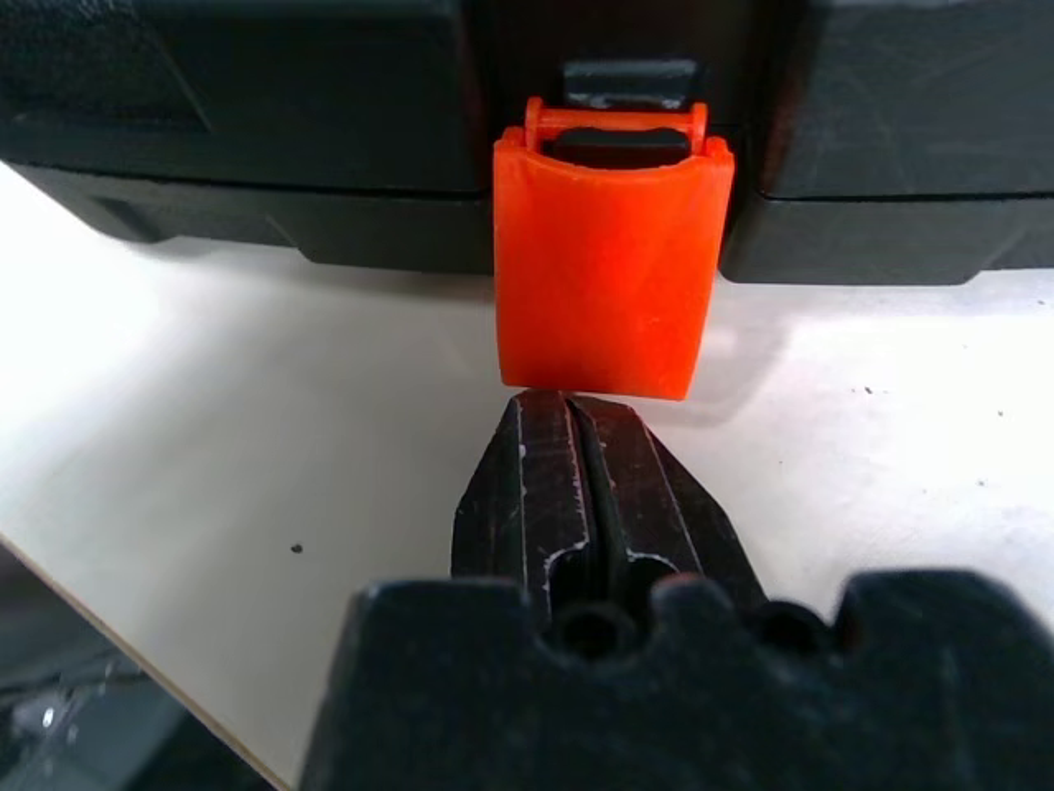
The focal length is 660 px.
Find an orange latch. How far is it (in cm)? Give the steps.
Position in the image: (605, 254)
Endpoints: (494, 243), (716, 252)
Size in pixels = √((716 - 494)² + (252 - 243)²) = 222 px
Physical size ≈ 2.7 cm
Depth = focal length · physical size / size in pixels = 660 · 2.7 / 222 = 8.0 cm
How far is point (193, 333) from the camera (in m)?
0.123
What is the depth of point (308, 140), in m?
0.082
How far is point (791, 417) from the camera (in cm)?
10.0
